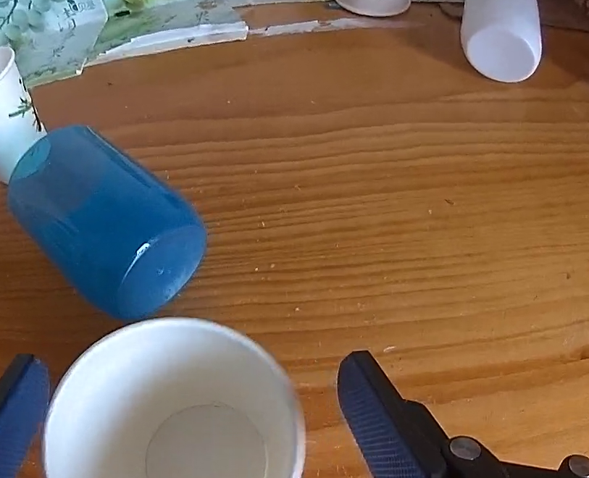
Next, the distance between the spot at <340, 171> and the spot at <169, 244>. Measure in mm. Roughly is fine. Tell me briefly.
That's roughly 116 mm.
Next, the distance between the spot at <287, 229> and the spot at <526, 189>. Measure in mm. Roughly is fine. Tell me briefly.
That's roughly 149 mm.
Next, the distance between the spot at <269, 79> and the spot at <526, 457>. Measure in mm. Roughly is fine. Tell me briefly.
That's roughly 288 mm.
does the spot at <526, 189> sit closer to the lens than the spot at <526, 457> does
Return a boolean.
False
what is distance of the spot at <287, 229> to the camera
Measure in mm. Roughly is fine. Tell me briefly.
Around 240 mm.
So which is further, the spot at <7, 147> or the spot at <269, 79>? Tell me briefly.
That would be the spot at <269, 79>.
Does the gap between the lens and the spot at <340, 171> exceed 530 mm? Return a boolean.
False
